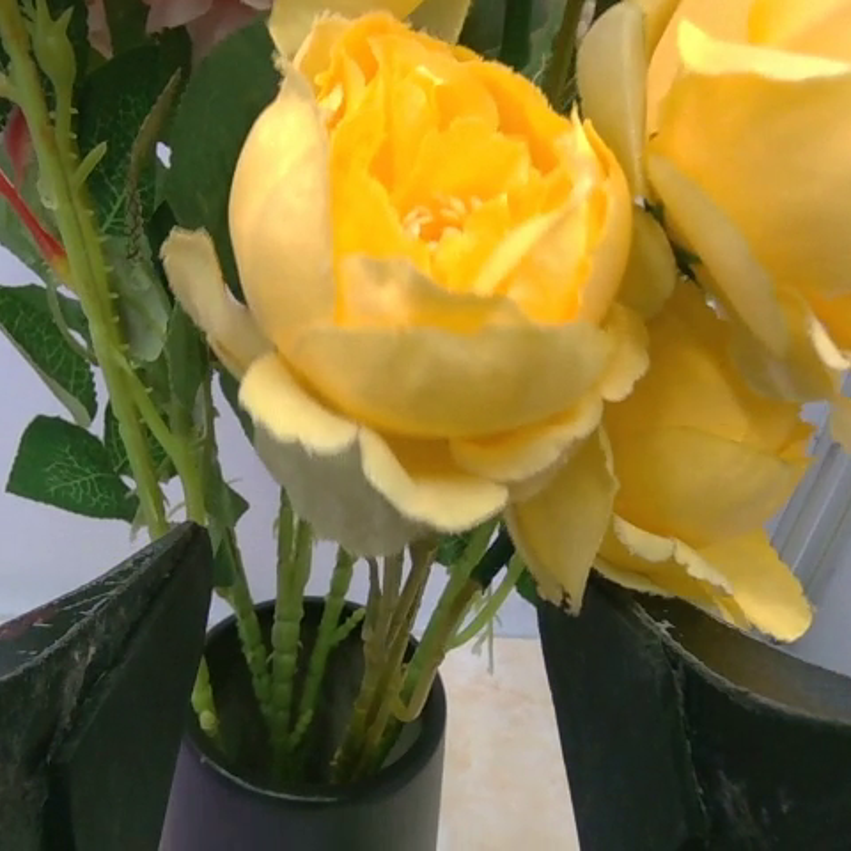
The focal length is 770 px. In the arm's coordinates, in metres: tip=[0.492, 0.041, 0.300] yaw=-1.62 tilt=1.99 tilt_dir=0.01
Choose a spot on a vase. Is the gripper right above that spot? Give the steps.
Vase: pixel (240, 811)
Going straight down, the gripper lands at: (338, 790)
Error right in the picture ≈ -0.022 m
Error up in the picture ≈ -0.002 m
Picture right, in the arm's axes = (cos(yaw), sin(yaw)) = (cos(-1.62), sin(-1.62)) = (-0.049, -0.999)
Picture up, in the arm's axes = (-sin(yaw), cos(yaw)) = (0.999, -0.049)
Move = error right × picture right + error up × picture up = -0.022 × (-0.049, -0.999) + (-0.002) × (0.999, -0.049) = (-0.001, 0.022) m
Target = tip + move = (0.492, 0.041) + (-0.001, 0.022) = (0.491, 0.063) m
Length of the move = √((-0.001)² + 0.022²) = 0.022 m
Lined up (within 0.02 m)? 0.022 ≥ 0.02, so no
